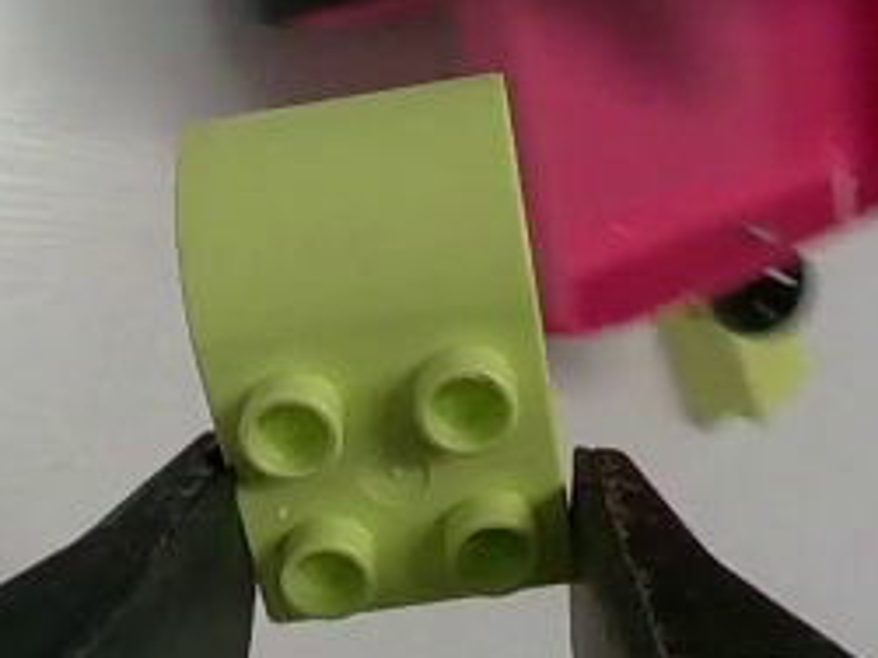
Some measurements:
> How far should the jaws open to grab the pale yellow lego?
~3.3 centimetres
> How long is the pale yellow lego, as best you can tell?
~5.2 centimetres
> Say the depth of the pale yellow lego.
~12.9 centimetres
